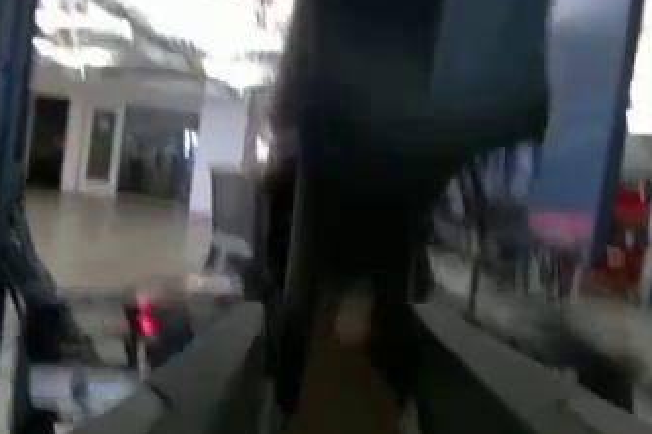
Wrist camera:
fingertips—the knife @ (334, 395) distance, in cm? Approximately 1.2 cm.
